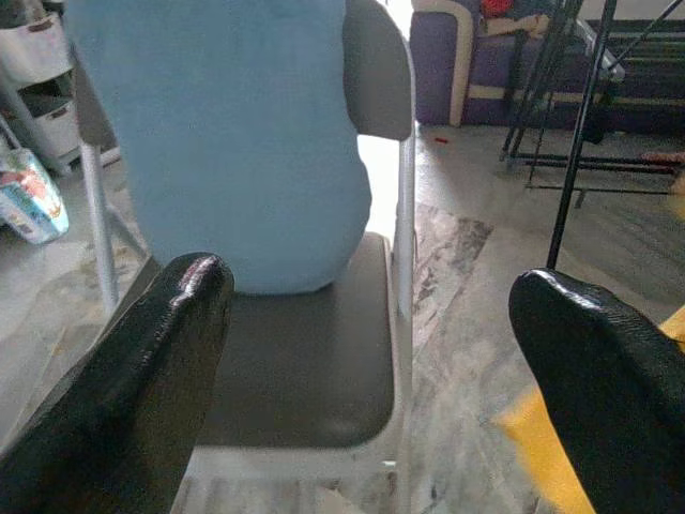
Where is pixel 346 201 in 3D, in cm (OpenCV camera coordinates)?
(0.1, -5.9, 48.7)

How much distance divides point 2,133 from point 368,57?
1455 mm

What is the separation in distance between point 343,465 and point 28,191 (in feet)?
4.177

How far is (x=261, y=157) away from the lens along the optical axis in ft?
1.478

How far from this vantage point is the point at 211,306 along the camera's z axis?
0.086m

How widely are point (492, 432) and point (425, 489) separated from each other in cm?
17.0

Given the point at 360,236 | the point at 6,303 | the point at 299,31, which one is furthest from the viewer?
the point at 6,303

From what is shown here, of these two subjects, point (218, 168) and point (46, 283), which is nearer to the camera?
point (218, 168)

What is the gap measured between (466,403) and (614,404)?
0.847 m

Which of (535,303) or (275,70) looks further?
(275,70)

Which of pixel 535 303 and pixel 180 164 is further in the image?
pixel 180 164

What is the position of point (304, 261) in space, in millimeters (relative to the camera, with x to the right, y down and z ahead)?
(-48, 9, 506)

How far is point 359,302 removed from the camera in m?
0.530

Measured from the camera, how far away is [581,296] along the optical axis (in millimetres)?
80

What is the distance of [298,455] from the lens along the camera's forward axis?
15.46 inches

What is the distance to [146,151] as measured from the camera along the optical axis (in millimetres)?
457

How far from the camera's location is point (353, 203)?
1.625 feet

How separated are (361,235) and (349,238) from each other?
0.055ft

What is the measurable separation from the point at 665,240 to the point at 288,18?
1216 millimetres

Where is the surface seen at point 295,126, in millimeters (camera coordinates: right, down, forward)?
(-51, -130, 441)

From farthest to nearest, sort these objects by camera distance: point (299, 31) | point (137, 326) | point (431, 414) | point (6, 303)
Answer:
point (6, 303) → point (431, 414) → point (299, 31) → point (137, 326)

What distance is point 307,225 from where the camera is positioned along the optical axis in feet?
1.580

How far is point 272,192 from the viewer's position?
46.4 cm
